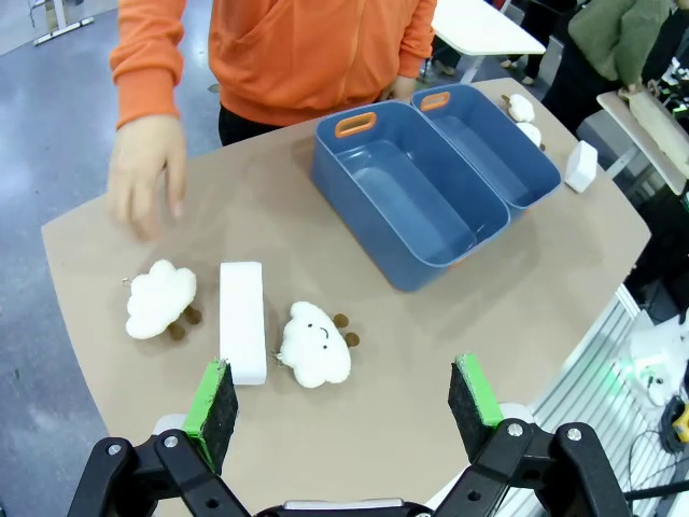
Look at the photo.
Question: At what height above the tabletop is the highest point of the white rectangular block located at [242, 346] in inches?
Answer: 2.8 inches

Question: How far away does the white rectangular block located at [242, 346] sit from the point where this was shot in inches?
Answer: 15.4 inches

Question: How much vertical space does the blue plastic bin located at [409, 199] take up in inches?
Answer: 3.7 inches

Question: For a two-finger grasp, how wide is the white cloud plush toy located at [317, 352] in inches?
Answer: 3.6 inches

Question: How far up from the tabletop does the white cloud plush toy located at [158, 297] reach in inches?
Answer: 1.4 inches

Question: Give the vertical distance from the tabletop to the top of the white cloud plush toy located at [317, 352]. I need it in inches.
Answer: 1.7 inches

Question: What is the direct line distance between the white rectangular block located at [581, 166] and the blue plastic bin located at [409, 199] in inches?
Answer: 17.5 inches

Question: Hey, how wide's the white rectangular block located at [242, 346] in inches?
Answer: 1.8 inches

